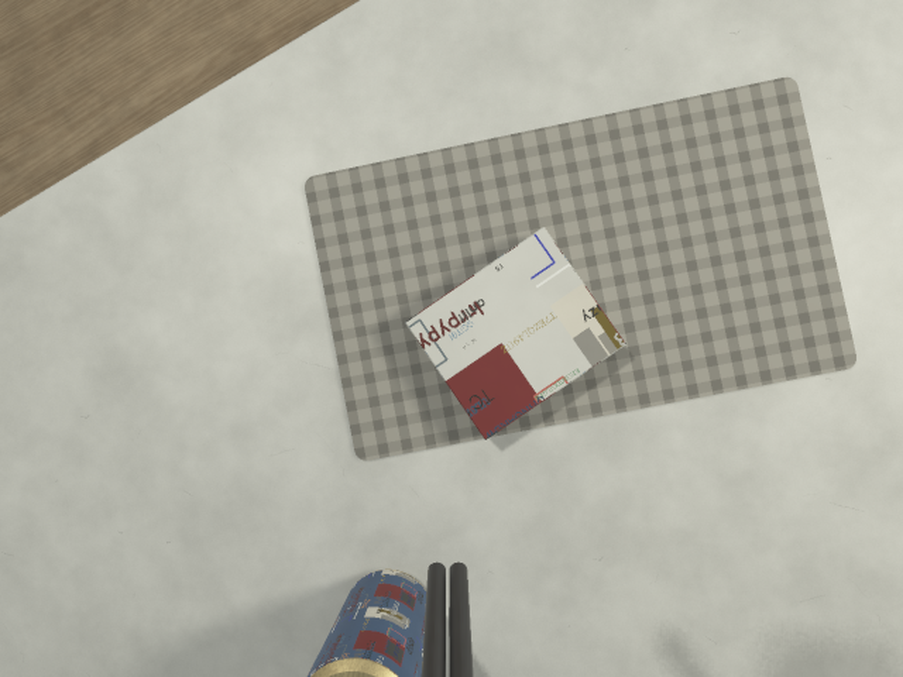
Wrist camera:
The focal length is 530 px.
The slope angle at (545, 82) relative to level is 0°.
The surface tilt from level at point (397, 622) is 90°.
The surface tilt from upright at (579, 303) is 90°.
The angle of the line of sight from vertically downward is 2°.
